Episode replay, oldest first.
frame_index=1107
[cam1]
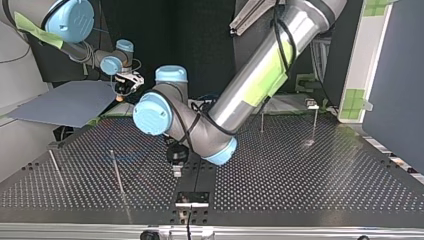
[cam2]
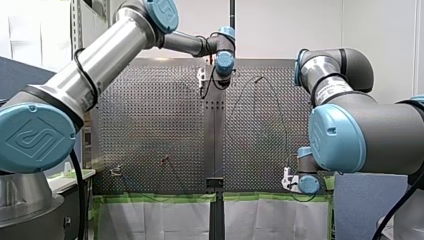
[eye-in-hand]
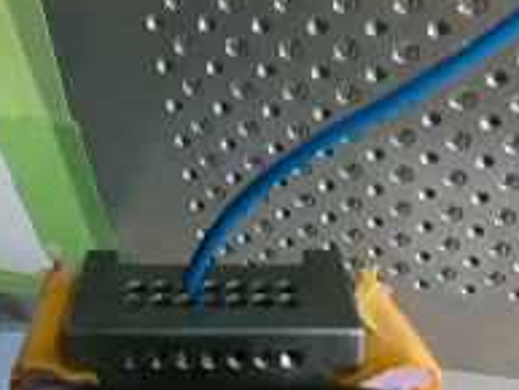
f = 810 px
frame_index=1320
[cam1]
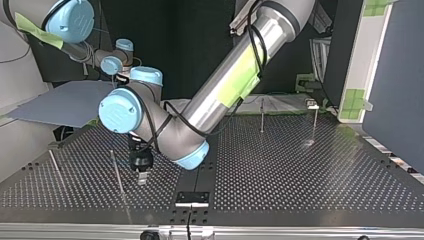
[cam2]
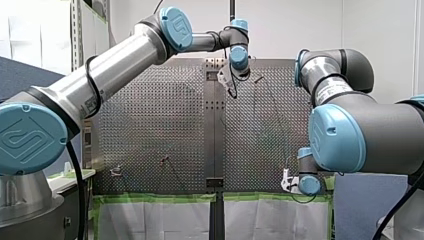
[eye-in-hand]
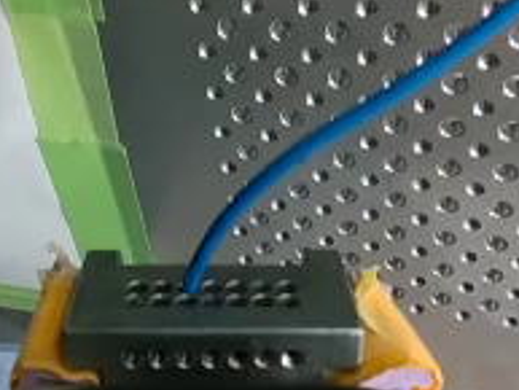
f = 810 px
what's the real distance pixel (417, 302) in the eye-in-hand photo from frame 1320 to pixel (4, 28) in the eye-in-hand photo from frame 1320 Approximately 22.2 centimetres
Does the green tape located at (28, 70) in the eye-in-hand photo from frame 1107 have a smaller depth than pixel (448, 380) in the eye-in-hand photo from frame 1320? Yes
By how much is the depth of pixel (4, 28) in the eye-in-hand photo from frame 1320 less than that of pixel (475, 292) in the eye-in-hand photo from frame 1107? 5.3 centimetres
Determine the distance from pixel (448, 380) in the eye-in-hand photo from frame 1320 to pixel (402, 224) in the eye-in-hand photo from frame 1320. Approximately 11.6 centimetres
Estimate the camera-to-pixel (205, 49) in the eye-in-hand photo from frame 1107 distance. Approximately 30.3 centimetres
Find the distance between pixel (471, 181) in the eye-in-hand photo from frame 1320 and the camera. Approximately 32.4 centimetres
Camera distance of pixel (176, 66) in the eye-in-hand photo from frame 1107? Approximately 31.2 centimetres
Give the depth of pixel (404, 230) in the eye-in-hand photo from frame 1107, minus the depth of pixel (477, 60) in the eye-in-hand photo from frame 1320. 7.1 centimetres
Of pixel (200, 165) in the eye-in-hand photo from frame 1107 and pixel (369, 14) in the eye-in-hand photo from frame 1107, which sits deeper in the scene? Pixel (200, 165) in the eye-in-hand photo from frame 1107
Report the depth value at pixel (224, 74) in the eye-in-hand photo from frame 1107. Approximately 31.0 centimetres
